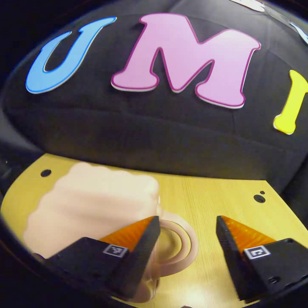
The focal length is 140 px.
The wooden table at (216,192) is how far from the spot at pixel (136,128)? [centimetres]
Answer: About 38.2 cm
Determine whether the spot at pixel (91,122) is positioned farther from the camera than the wooden table at (216,192).
Answer: Nope
Is distance camera to the spot at pixel (204,97) smaller than 60 cm?
Answer: Yep
Which of these is closer to the viewer: the spot at pixel (147,136) or the spot at pixel (94,97)?
Answer: The spot at pixel (94,97)
What is the depth value of the spot at pixel (136,128)? [centimetres]
Answer: About 39.9 cm
What's the 3D distance the spot at pixel (91,122) to the spot at pixel (204,97)? [centimetres]
Answer: About 34.2 cm
